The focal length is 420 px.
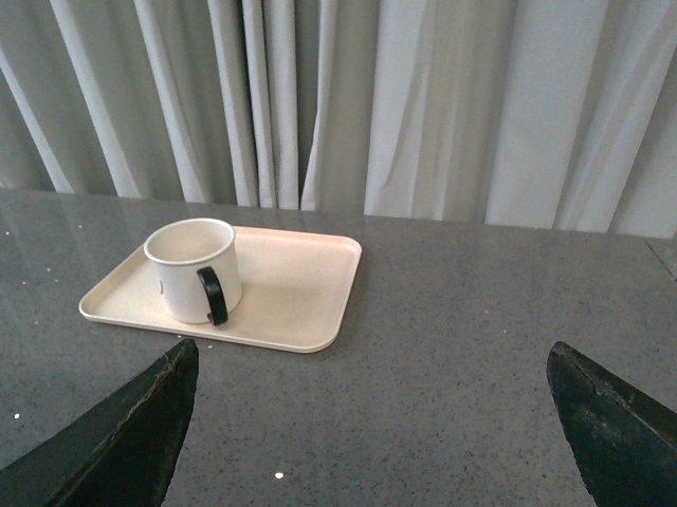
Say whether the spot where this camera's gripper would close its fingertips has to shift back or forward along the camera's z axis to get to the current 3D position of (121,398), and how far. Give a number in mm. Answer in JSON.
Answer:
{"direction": "back", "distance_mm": 25}

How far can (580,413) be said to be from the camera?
0.286ft

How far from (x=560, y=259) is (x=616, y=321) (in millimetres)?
132

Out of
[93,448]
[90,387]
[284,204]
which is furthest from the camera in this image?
[284,204]

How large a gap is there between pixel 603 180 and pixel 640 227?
109 millimetres

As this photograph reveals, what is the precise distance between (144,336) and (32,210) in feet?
1.490

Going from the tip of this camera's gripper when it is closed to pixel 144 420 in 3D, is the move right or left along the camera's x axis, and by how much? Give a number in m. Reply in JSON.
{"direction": "left", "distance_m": 0.043}

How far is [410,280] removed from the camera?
53.9 centimetres

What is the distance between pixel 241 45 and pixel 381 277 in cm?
37.8

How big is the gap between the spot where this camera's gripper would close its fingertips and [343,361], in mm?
330

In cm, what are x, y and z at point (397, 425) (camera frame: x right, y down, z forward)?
(5.0, 14.2, 35.7)

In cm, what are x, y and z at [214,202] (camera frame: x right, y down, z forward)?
(-22.4, -10.1, 75.7)

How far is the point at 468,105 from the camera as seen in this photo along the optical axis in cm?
57.1

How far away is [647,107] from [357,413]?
19.62 inches

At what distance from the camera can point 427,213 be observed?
2.206 feet

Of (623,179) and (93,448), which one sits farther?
(623,179)

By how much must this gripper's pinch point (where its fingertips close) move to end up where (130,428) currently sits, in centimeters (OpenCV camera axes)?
(-4.3, 0.6, -2.9)

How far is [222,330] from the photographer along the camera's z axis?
46.1cm

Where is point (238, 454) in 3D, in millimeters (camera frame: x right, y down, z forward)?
(-80, 158, 336)

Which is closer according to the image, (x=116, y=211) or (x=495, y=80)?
(x=495, y=80)

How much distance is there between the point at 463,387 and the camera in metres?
0.391

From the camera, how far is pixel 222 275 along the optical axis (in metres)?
0.437

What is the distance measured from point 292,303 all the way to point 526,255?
334 millimetres

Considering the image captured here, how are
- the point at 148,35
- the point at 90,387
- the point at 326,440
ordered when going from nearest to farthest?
the point at 326,440, the point at 90,387, the point at 148,35

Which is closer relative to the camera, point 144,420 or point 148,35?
point 144,420

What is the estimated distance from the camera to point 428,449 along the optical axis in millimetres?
338

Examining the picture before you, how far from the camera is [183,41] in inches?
23.94
